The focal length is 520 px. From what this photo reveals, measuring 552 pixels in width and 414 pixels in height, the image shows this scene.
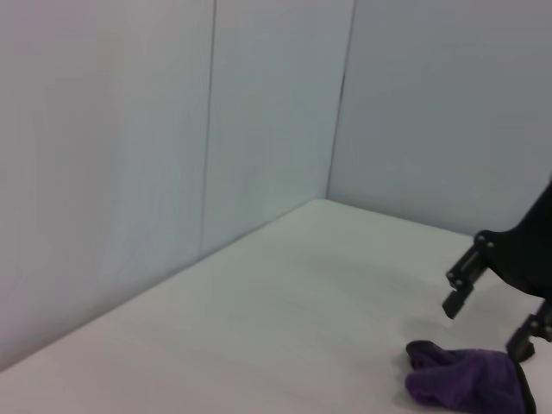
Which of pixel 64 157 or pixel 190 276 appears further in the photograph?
pixel 190 276

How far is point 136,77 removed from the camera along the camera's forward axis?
50.3 centimetres

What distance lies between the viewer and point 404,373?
49.8cm

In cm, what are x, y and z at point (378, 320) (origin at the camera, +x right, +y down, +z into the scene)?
(11.9, 12.3, 58.4)

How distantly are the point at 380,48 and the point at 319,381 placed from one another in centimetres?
61.0

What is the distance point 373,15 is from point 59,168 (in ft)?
2.042

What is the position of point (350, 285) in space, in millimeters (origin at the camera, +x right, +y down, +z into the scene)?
(101, 95, 660)

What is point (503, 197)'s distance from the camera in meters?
0.853

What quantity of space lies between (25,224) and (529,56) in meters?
0.723

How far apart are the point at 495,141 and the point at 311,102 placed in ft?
0.972

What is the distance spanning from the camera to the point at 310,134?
2.863 ft

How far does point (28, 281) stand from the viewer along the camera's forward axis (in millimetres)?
461

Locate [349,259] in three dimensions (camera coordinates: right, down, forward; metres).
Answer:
(0.111, 0.069, 0.735)

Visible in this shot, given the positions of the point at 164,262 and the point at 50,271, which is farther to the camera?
the point at 164,262

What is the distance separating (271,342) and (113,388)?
0.513 ft

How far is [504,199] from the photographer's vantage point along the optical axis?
0.853 metres

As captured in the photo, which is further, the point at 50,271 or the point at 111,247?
the point at 111,247

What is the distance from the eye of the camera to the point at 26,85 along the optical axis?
409 mm

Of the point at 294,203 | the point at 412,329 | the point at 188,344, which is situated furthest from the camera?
the point at 294,203

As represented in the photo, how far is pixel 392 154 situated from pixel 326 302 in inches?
15.77

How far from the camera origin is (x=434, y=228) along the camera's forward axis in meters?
0.894

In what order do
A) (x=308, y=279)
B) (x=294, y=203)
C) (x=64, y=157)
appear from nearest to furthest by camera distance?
1. (x=64, y=157)
2. (x=308, y=279)
3. (x=294, y=203)

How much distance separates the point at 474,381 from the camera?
1.489ft
